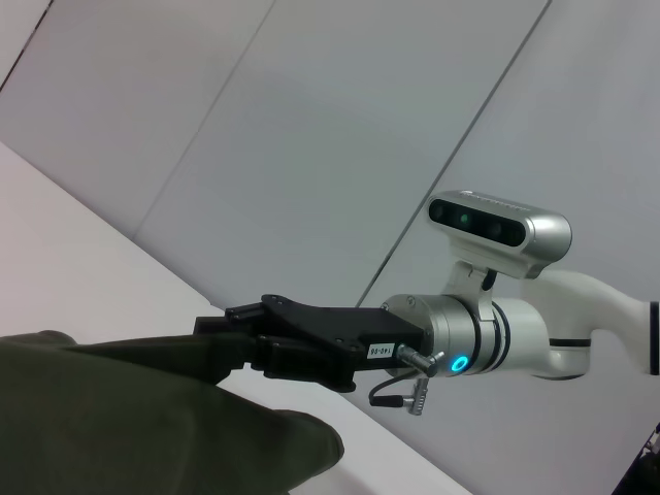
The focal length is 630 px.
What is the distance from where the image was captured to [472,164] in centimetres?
88.0

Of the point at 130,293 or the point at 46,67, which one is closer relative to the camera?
the point at 130,293

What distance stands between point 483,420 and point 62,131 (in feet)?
2.813

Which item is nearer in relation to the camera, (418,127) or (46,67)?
(418,127)

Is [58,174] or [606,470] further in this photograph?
[58,174]

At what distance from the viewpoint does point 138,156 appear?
3.514 feet

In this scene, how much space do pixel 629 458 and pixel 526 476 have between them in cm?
12.6

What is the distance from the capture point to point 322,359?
1.285ft

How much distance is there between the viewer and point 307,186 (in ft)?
3.149

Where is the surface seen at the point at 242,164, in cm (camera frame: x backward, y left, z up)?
(-100.1, 12.8, 13.9)

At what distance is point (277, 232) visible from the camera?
970 mm

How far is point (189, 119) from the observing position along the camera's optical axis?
104.1cm

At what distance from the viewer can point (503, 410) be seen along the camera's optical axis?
32.97 inches

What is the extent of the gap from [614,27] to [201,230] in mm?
661

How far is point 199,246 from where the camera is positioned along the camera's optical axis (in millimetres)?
1017

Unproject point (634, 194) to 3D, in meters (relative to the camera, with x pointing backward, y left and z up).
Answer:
(-0.808, -0.397, 0.073)

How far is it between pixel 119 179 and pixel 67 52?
26.0 cm

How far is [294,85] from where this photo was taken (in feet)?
3.218

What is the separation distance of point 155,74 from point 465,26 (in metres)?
0.514

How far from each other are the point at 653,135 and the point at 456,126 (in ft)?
0.814

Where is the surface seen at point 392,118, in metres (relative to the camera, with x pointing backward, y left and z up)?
(-0.924, -0.102, 0.196)
